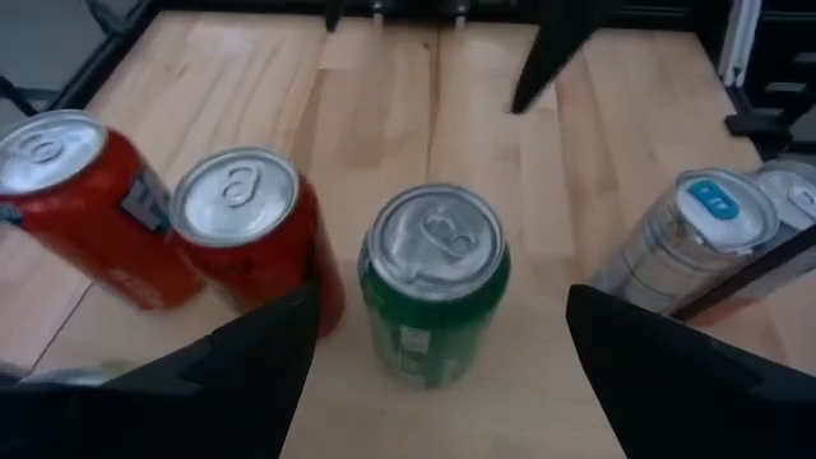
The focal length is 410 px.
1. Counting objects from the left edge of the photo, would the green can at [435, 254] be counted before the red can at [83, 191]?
no
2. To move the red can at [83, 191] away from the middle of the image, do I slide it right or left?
left
